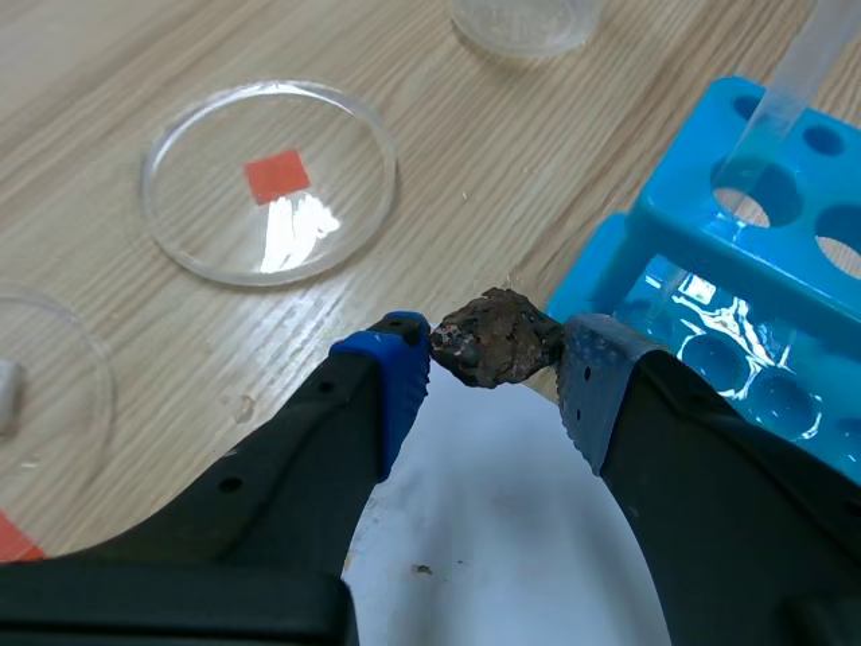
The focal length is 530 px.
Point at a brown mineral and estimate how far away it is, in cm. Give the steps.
Position in the image: (495, 337)
Edge pixels: (450, 371), (543, 313)
Span in pixels = sqrt((543 - 450)**2 + (371 - 313)**2) = 110 px
Real span ~ 2.7 cm
Depth = focal length * real span / span in pixels = 530 * 2.7 / 110 = 13.0 cm
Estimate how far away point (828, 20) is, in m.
0.084
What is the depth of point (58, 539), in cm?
14.1
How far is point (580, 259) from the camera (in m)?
0.170
